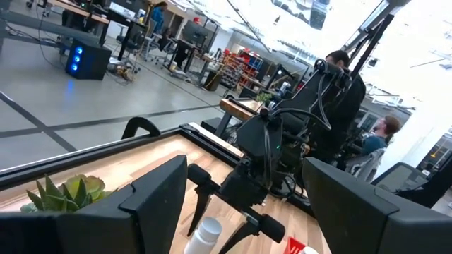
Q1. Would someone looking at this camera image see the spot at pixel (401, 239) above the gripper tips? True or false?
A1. False.

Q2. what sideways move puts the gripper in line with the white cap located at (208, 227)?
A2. Left 40 millimeters.

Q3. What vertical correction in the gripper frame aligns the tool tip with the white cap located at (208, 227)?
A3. Down 210 millimeters.

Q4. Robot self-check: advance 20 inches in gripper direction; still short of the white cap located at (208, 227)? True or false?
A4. False.

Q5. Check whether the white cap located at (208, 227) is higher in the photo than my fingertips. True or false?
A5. False.

